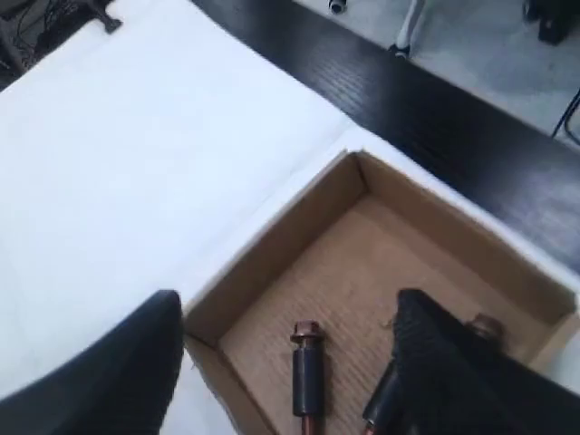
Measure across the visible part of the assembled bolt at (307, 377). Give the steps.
Physical size: about 1.9 cm
Edges: (292, 377), (324, 377)
Size in pixels = 324 - 292 = 32 px
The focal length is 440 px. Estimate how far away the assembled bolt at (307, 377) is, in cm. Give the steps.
Depth = focal length * physical size / size in pixels = 440 * 1.9 / 32 = 26.1 cm
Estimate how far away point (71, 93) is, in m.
0.527
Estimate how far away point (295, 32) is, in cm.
44.2
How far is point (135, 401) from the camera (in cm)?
8.5
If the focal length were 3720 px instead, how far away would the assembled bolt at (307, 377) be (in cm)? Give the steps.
Depth = focal length * physical size / size in pixels = 3720 * 1.9 / 32 = 220.9 cm
